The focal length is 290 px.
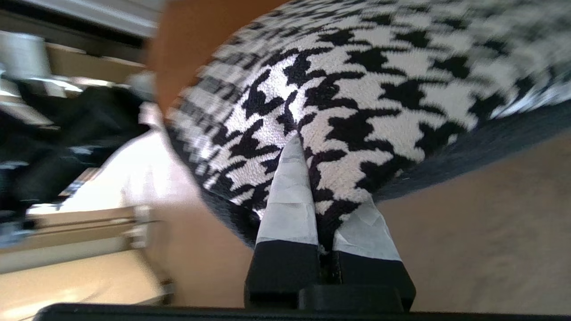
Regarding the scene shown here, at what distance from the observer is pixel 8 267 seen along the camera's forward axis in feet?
3.870

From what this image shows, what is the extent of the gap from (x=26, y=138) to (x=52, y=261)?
1385mm

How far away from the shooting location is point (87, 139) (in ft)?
0.886

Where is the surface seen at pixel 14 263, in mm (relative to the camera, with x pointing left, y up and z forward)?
(1148, -443, 1191)

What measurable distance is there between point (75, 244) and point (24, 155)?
1363mm

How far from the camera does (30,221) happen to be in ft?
0.987

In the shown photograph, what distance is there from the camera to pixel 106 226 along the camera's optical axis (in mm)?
1399

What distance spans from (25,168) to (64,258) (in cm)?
137.1

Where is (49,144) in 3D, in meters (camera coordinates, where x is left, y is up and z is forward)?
(0.226, 0.013, 0.268)

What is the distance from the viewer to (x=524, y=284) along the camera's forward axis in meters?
0.402

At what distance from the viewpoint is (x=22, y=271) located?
3.940ft

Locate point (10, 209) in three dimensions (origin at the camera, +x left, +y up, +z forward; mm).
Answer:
(277, -51, 283)

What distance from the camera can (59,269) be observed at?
125.9 cm

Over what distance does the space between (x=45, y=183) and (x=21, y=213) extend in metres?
0.051

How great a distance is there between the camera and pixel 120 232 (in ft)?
4.756

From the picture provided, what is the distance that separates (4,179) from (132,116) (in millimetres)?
131

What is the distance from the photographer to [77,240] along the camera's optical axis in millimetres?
1336
